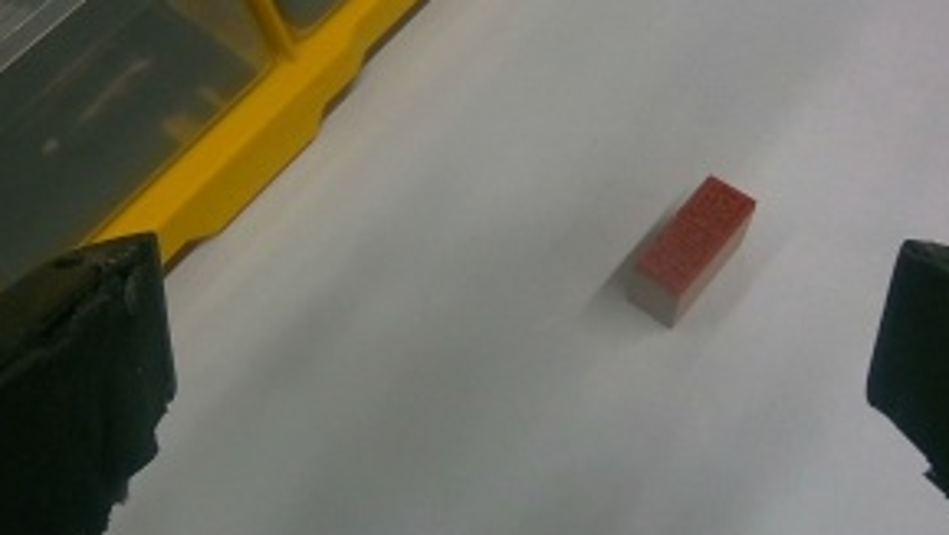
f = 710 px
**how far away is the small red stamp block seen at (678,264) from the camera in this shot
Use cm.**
Along the camera's viewing axis, the small red stamp block seen at (678,264) is 18.2 centimeters out.

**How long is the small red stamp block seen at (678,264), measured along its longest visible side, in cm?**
At its longest, the small red stamp block seen at (678,264) measures roughly 4.0 centimeters.

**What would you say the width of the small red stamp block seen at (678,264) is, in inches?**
Edge to edge, the small red stamp block seen at (678,264) spans 0.7 inches.

